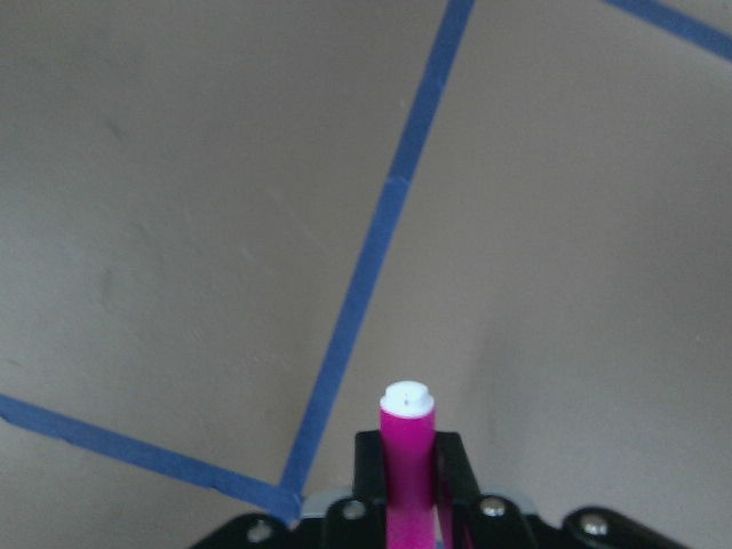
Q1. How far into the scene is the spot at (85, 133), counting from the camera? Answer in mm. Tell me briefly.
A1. 200 millimetres, roughly.

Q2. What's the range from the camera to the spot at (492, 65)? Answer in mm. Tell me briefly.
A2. The spot at (492, 65) sits about 211 millimetres away.

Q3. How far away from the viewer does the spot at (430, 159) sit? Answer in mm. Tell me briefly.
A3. I'd estimate 211 millimetres.

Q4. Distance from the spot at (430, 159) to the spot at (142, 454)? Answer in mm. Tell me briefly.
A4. They're about 161 millimetres apart.

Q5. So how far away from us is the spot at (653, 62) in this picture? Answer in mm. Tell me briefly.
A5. Depth: 216 millimetres.

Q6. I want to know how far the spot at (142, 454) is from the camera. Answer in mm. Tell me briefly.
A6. The camera is 206 millimetres from the spot at (142, 454).

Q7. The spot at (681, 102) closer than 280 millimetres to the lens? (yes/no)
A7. yes

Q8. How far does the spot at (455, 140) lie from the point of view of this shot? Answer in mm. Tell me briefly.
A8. Approximately 211 millimetres.

